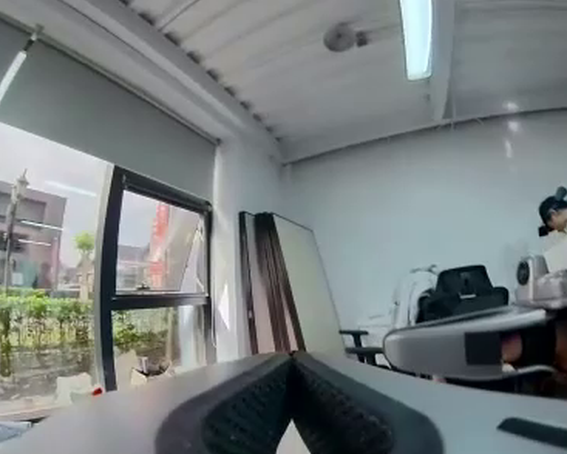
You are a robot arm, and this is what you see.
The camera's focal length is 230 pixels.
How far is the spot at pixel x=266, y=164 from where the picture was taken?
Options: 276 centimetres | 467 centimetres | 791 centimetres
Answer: 276 centimetres
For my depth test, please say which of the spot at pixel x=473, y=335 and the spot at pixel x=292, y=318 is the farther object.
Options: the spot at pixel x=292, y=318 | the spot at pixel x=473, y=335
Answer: the spot at pixel x=292, y=318
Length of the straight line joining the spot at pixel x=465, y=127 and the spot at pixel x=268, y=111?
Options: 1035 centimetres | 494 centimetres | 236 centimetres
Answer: 236 centimetres
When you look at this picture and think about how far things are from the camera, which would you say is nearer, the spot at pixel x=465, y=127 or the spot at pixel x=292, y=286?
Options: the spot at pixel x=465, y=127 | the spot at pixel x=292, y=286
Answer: the spot at pixel x=292, y=286
